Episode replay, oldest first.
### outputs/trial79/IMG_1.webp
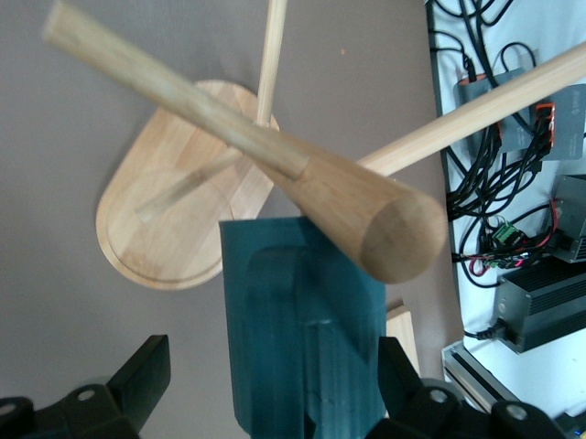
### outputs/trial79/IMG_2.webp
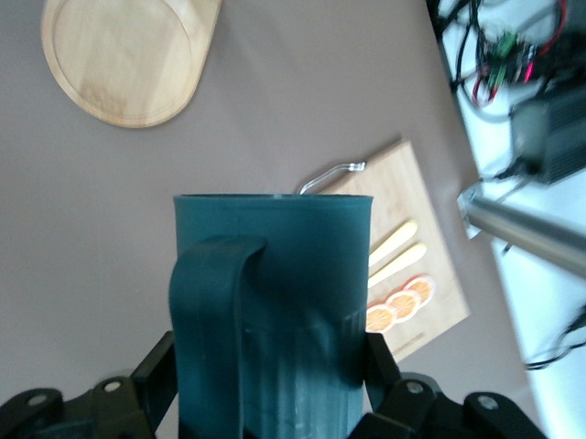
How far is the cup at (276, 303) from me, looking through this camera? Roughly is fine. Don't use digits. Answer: eleven centimetres
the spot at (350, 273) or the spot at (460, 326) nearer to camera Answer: the spot at (350, 273)
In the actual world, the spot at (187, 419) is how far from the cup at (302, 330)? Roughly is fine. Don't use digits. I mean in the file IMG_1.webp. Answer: forty-one centimetres
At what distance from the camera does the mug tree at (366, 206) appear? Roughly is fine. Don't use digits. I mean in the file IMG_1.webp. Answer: eight centimetres
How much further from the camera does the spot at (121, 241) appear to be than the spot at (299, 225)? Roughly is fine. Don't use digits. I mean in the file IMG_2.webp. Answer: twenty-nine centimetres
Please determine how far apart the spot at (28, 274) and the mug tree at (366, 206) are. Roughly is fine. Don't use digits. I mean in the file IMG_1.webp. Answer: thirty-seven centimetres
